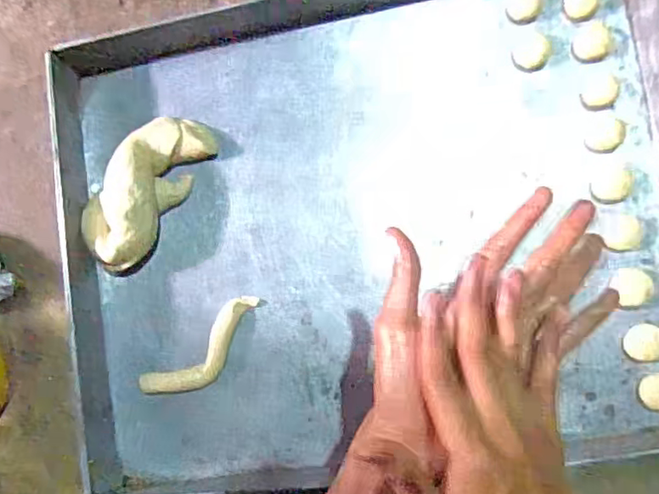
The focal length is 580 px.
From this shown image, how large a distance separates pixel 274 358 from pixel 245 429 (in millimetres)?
70

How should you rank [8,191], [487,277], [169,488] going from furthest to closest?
[8,191] → [169,488] → [487,277]

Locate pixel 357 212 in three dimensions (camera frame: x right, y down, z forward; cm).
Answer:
(2.2, -2.9, 52.9)

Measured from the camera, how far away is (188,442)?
50.8 centimetres

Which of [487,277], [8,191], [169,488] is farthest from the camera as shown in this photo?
[8,191]

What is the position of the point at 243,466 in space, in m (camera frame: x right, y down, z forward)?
(-0.080, 0.201, 0.506)

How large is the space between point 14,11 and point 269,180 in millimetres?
305

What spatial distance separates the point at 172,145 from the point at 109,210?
0.086 m

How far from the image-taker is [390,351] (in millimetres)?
333

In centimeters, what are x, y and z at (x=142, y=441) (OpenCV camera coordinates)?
(-17.2, 17.9, 50.0)

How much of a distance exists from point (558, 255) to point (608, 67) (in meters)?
0.238

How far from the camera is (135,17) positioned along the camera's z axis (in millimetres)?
551

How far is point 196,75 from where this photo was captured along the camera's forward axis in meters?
0.544

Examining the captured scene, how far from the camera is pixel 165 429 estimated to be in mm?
506

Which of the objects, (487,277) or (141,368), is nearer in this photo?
(487,277)

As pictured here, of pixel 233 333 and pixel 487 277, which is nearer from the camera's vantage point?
pixel 487 277

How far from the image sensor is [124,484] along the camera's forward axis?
0.492m

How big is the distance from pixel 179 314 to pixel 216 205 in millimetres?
108

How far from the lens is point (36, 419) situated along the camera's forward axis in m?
0.538

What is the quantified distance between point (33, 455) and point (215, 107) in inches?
15.18

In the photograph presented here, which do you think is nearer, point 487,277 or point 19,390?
point 487,277

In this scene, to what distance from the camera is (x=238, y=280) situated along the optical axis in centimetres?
53.0

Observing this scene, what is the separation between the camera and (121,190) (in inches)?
19.55
